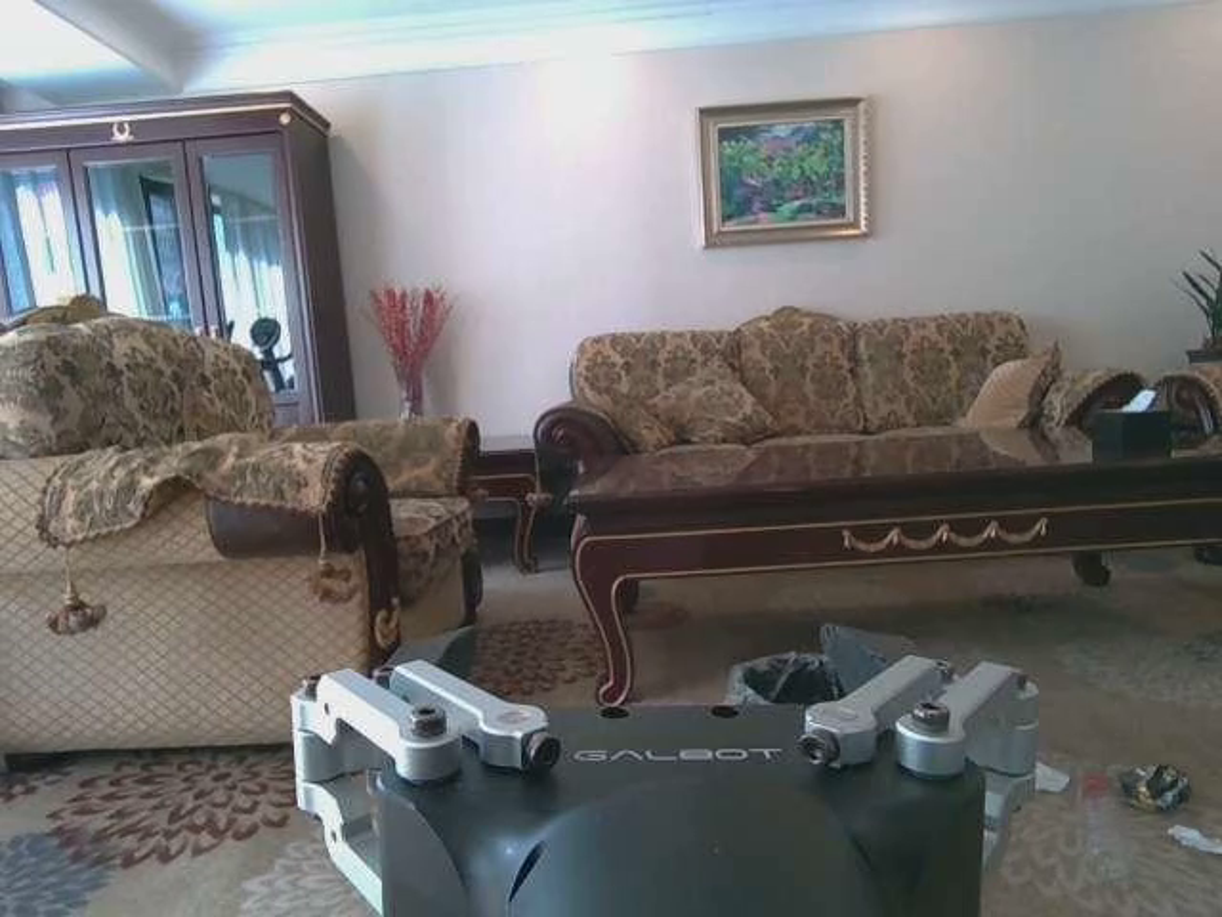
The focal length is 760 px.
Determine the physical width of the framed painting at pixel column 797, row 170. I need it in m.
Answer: 0.789 meters
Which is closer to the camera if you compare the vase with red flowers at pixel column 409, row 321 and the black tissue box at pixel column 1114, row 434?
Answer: The black tissue box
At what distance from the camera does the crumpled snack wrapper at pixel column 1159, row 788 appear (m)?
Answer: 1.216 meters
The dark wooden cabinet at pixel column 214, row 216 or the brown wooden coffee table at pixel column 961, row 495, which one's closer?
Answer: The brown wooden coffee table
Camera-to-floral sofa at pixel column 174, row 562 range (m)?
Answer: 1.428 meters
